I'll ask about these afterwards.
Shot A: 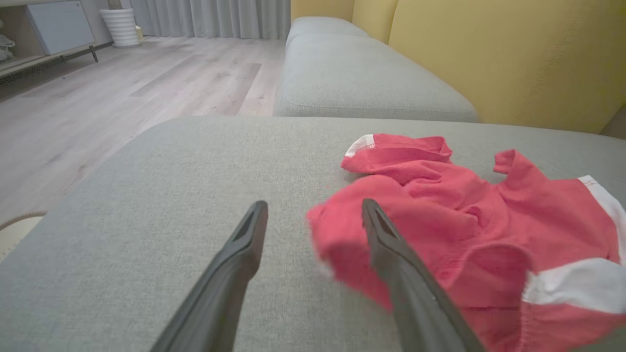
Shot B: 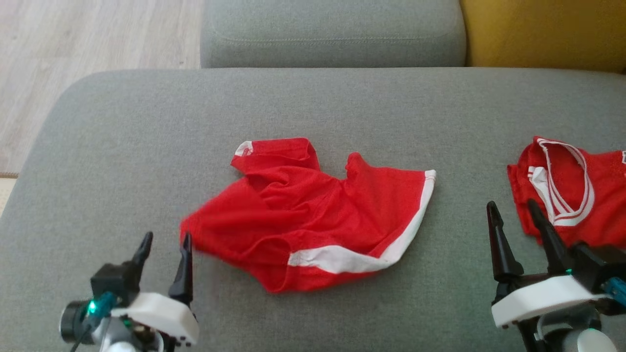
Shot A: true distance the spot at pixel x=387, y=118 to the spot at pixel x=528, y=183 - 412 millimeters
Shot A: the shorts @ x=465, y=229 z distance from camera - 185 millimeters
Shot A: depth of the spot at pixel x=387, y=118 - 611 millimeters
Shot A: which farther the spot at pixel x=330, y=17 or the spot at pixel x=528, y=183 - The spot at pixel x=330, y=17
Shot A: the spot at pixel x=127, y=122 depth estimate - 1202 millimeters
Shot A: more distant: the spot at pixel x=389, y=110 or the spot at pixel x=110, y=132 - The spot at pixel x=110, y=132
